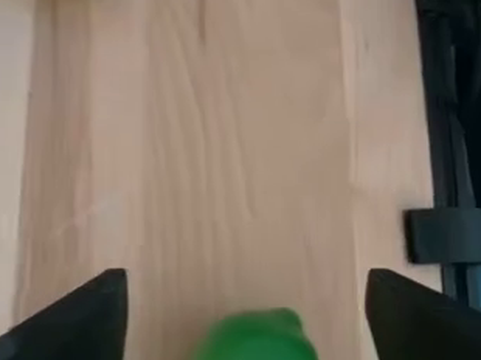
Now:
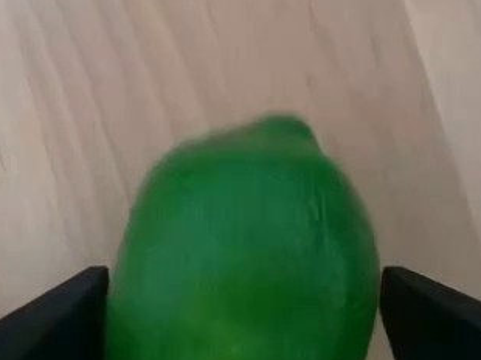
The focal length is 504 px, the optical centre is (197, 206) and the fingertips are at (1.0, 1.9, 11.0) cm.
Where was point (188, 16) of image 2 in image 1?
[240, 220]
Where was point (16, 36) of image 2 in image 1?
[142, 201]
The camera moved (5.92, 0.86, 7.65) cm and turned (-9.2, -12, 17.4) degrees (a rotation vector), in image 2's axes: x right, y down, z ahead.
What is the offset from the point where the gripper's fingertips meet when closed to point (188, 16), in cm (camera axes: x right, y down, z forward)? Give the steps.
Same point in image 1: (240, 220)
Lens distortion: small
Without the rotation = (240, 220) rotated by (9.2, 12, -17.4) degrees = (339, 108)
Parallax in x = 339 - 188 = 151 px
Pixels from centre = 339 - 197 = 142 px
Depth = (focal length * move right - pixels from centre * move ahead) / parallax = (504 * 5.92 - 142 * 7.65) / 151 = (2983.68 - 1086.3) / 151 = 1897.38 / 151 = 12.6 cm
Right of the camera = (x - centre x) * depth / focal length = (188 - 197) * 12.6 / 504 = -0.2 cm
Down from the camera = (y - centre y) * depth / focal length = (16 - 206) * 12.6 / 504 = -4.8 cm
From the fingertips = (right, down, depth) - fingertips = (-0.2, -4.8, 12.6) - (1.0, 1.9, 11.0) = (-1.2, -6.7, 1.6) cm
Between the fingers? no
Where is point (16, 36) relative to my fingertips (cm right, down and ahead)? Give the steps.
Same point in image 1: (142, 201)
Lens distortion: small
Without the rotation = (142, 201) rotated by (9.2, 12, -17.4) degrees = (235, 121)
Parallax in x = 235 - 16 = 219 px
Pixels from centre = 235 - 197 = 38 px
Depth = (focal length * move right - pixels from centre * move ahead) / parallax = (504 * 5.92 - 38 * 7.65) / 219 = (2983.68 - 290.7) / 219 = 2692.98 / 219 = 12.3 cm
Right of the camera = (x - centre x) * depth / focal length = (16 - 197) * 12.3 / 504 = -4.4 cm
Down from the camera = (y - centre y) * depth / focal length = (36 - 206) * 12.3 / 504 = -4.1 cm
From the fingertips = (right, down, depth) - fingertips = (-4.4, -4.1, 12.3) - (1.0, 1.9, 11.0) = (-5.4, -6.0, 1.3) cm
Between the fingers? no
